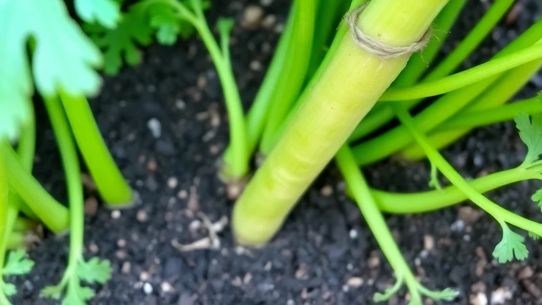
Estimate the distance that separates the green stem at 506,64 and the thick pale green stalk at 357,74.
About 2.1 inches

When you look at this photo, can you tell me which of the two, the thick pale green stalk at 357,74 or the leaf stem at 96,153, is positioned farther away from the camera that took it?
The leaf stem

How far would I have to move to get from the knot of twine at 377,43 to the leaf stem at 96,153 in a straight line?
About 5.6 inches

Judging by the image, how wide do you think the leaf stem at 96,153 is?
About 0.4 inches

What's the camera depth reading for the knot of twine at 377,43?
About 13.1 inches

